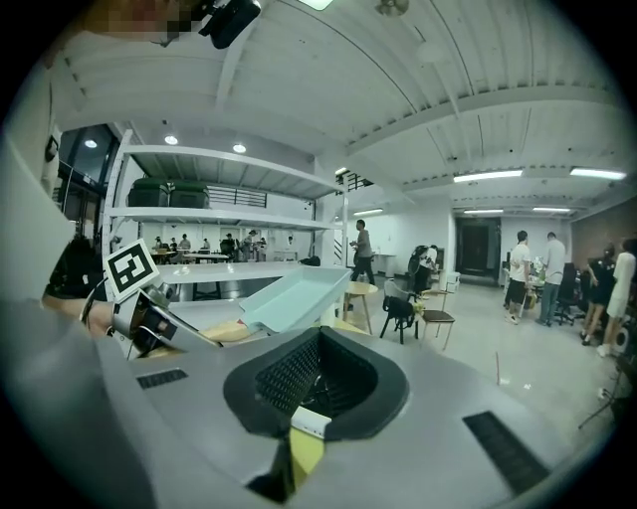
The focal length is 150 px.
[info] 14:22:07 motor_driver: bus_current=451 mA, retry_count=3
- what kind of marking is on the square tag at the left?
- a black and white blocky marker pattern
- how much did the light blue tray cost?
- i can't tell the price of the tray from a photo.
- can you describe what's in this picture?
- it's a fisheye view of a big white indoor workspace, with a gripper and a light blue tray up close, metal shelves behind, and people standing around in the background.
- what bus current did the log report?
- 451 mA
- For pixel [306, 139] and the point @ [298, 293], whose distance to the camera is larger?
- pixel [306, 139]
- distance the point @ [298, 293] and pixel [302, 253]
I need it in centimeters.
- around 409 centimetres
